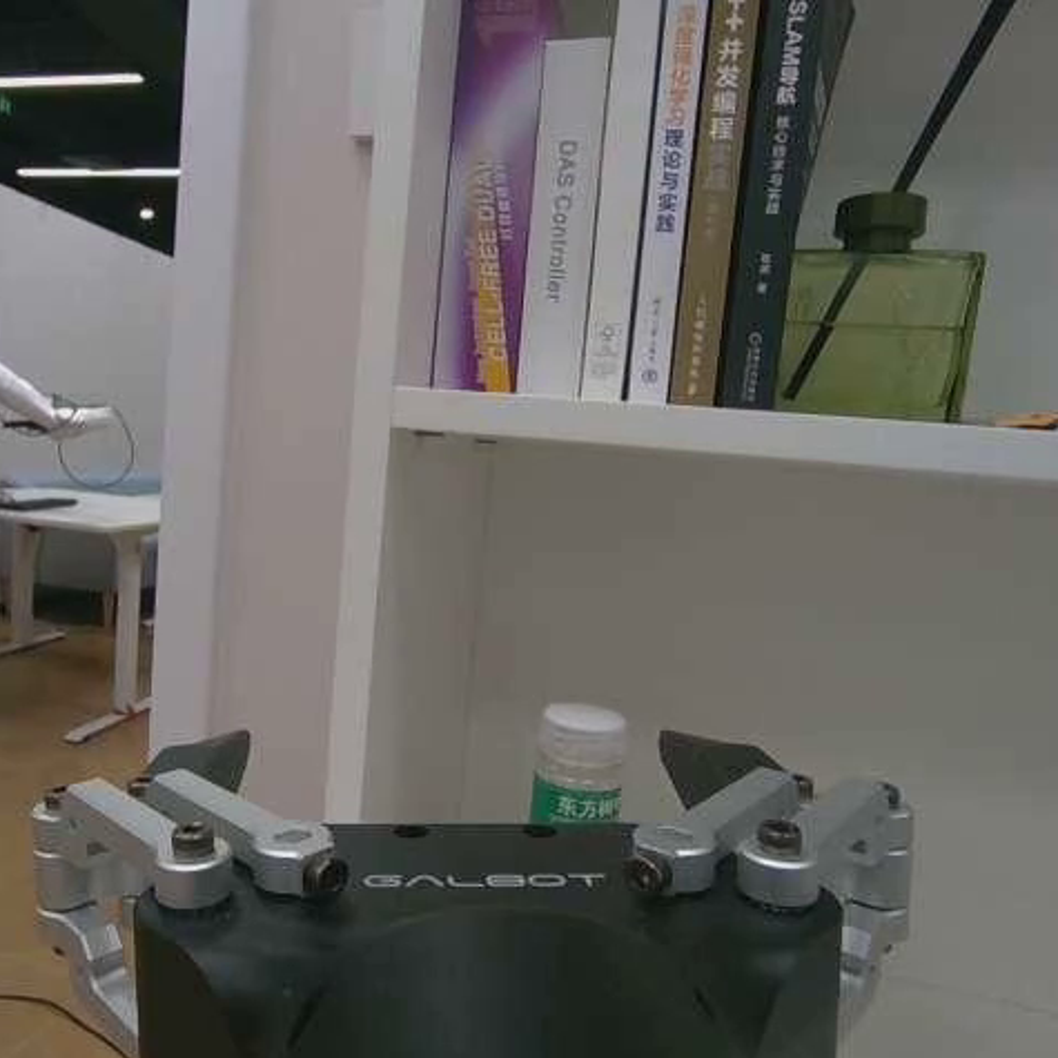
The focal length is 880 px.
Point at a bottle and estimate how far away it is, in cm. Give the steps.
Position in the image: (582, 736)
Opposite edges: (537, 761), (621, 771)
Size in the image = sqrt((621 - 537)^2 + (771 - 761)^2) = 85 px
True size ≈ 3.8 cm
Depth = focal length * true size / size in the image = 880 * 3.8 / 85 = 39.3 cm
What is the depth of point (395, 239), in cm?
37.4
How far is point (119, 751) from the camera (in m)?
2.755
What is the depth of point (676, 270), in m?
0.393
